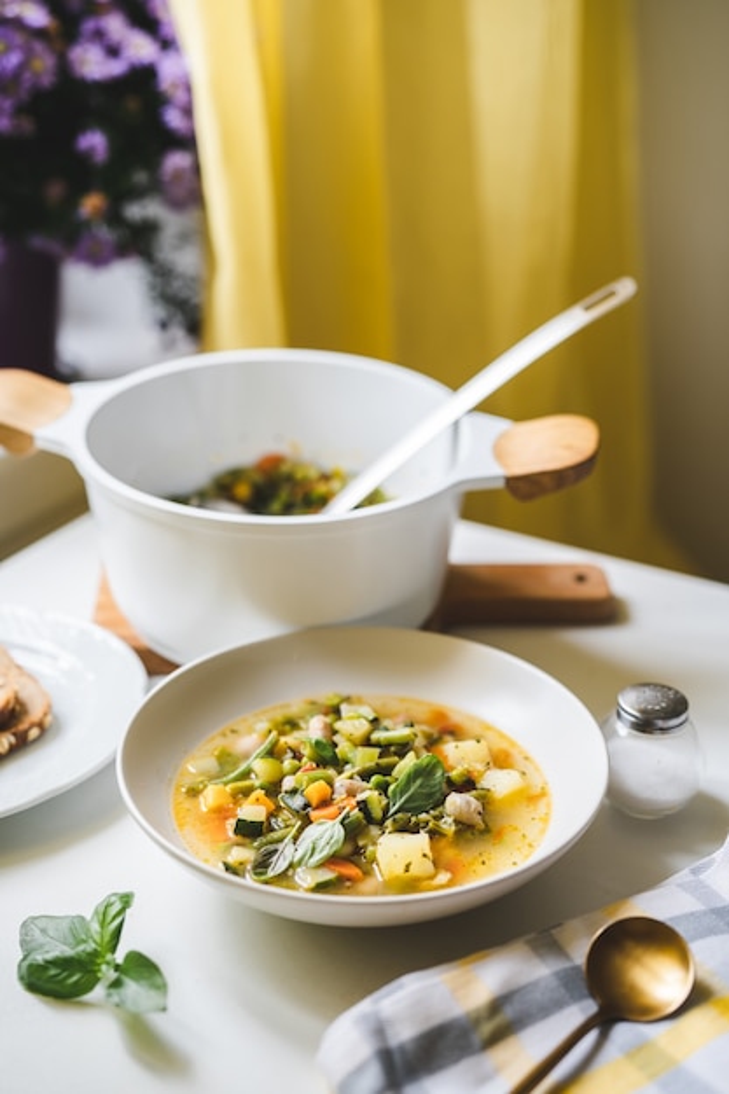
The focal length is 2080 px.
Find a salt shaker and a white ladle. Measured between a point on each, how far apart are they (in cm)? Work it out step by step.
Salt shaker: at (651, 750), depth ~ 99.9 cm
White ladle: at (483, 387), depth ~ 109.5 cm
Difference across the image ~ 19.7 cm
Depth difference = 109.5 - 99.9 = 9.6 cm
Total distance = sqrt(difference across the image**2 + depth difference**2) = sqrt(19.7**2 + 9.6**2) = 21.9 cm
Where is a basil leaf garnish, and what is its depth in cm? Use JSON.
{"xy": [88, 958], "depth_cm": 89.9}
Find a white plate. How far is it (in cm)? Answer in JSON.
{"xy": [366, 673], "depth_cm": 107.6}
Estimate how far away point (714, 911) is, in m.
0.910
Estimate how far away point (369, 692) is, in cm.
106.9
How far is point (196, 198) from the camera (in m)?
1.432
